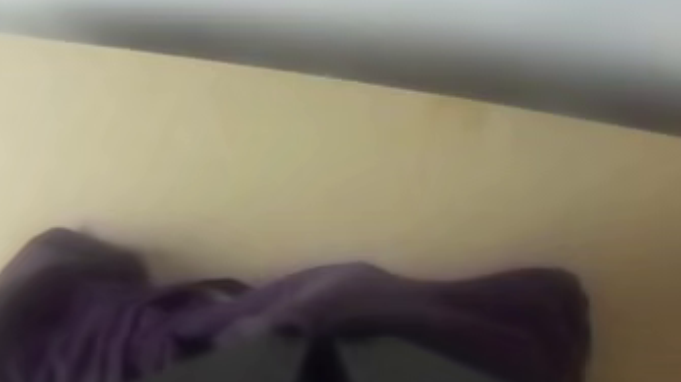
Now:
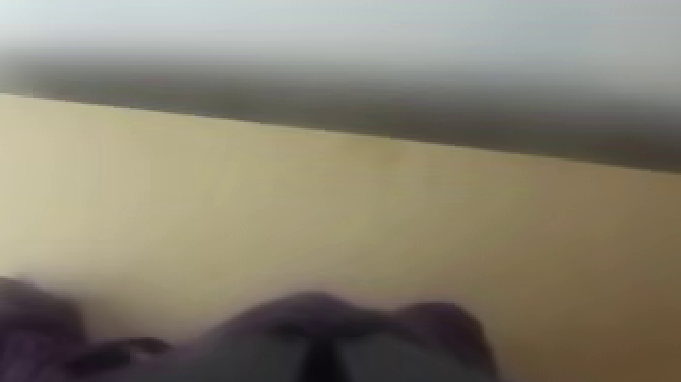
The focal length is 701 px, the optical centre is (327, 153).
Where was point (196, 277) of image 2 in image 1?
[270, 234]
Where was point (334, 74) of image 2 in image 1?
[408, 36]
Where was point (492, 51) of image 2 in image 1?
[574, 21]
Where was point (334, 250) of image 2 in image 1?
[417, 212]
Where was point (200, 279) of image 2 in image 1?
[274, 236]
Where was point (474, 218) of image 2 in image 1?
[561, 186]
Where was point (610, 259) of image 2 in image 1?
out of view
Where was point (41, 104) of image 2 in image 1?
[103, 53]
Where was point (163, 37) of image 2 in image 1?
out of view
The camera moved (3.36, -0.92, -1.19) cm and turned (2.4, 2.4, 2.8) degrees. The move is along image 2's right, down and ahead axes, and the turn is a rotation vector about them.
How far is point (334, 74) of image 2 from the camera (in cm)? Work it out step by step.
Same point in image 1: (408, 36)
Lens distortion: small
Without the rotation = (408, 36) rotated by (-2.4, -2.4, -2.8) degrees = (373, 63)
Parallax in x = 373 − 334 = 39 px
Pixels from centre = 373 − 327 = 46 px
Depth = (focal length × move right − pixels from centre × move ahead) ÷ parallax = (701 × 3.36 − 46 × (-1.19)) ÷ 39 = (2355.36 − (-54.74)) ÷ 39 = 2410.1 ÷ 39 = 61.8 cm
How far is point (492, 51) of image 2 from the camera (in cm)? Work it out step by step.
Same point in image 1: (574, 21)
Lens distortion: too large to triangulate
Depth ≈ 51.9 cm
